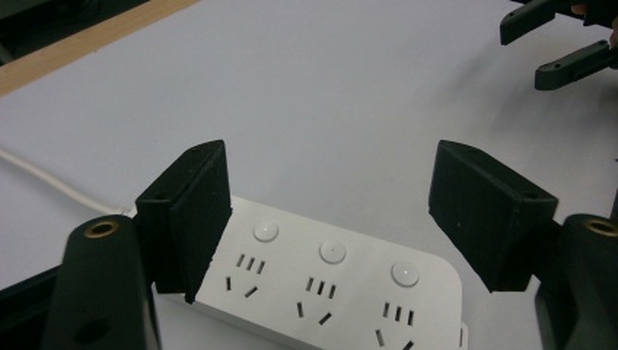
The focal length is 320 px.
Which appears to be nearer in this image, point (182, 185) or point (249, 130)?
point (182, 185)

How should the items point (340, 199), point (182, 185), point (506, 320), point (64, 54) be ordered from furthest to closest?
point (64, 54) > point (340, 199) > point (506, 320) > point (182, 185)

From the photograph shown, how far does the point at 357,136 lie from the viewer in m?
0.281

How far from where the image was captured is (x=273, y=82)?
1.076ft

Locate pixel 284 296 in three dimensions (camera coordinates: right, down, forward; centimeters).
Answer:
(-1.3, 6.6, 17.1)

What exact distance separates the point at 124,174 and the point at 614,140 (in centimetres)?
41.7

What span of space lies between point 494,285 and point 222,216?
80 millimetres

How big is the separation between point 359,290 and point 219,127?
194 millimetres

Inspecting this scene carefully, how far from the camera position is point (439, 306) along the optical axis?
0.545 feet

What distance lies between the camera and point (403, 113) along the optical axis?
29.8 cm

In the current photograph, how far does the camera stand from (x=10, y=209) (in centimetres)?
24.3

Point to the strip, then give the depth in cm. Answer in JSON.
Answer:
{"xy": [328, 285], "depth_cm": 17.4}

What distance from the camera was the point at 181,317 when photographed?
194 millimetres

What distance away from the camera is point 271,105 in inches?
12.08

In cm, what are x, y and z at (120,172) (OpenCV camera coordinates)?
(-15.7, -0.2, 26.2)

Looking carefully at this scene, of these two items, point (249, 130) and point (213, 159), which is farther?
point (249, 130)

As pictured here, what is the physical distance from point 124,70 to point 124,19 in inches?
5.21

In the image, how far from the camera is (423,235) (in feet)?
0.733
